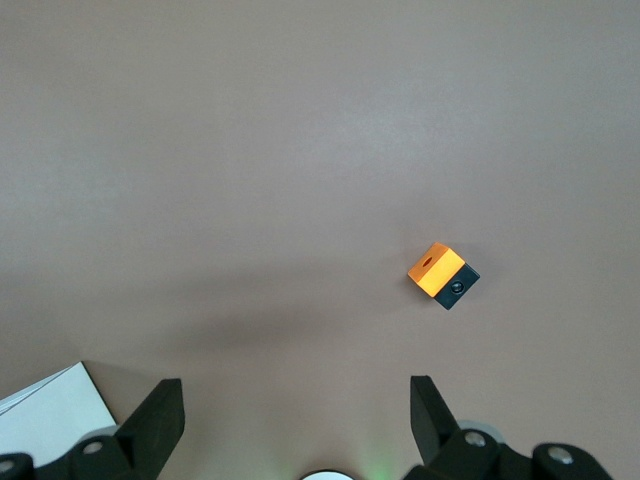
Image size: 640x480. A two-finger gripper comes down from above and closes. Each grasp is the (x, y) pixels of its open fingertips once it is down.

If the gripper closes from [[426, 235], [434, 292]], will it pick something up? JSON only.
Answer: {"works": false, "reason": "finger_hits_object"}

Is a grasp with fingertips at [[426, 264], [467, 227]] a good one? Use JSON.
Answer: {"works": false, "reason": "finger_hits_object"}

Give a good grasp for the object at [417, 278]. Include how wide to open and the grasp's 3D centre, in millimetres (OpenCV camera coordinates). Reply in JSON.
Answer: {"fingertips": [[421, 292], [458, 253]], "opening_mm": 82, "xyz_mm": [181, 48, 594]}

